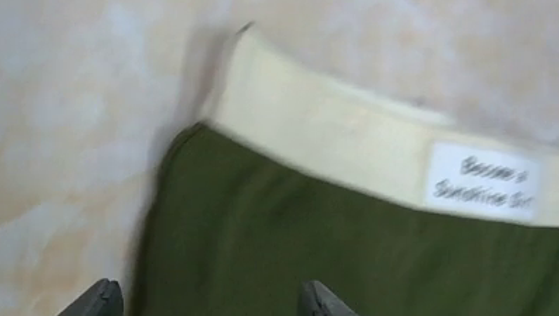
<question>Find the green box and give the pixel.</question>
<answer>I don't see a green box.</answer>
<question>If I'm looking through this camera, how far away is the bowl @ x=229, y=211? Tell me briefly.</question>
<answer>This image doesn't seem to have a bowl in it.</answer>
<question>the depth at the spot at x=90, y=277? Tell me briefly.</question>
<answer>Close to 20.2 cm.</answer>
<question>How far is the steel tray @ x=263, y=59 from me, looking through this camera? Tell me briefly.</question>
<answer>I can't find the steel tray in this picture.</answer>
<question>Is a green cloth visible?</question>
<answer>yes</answer>
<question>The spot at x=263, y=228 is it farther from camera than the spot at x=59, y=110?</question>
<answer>yes</answer>
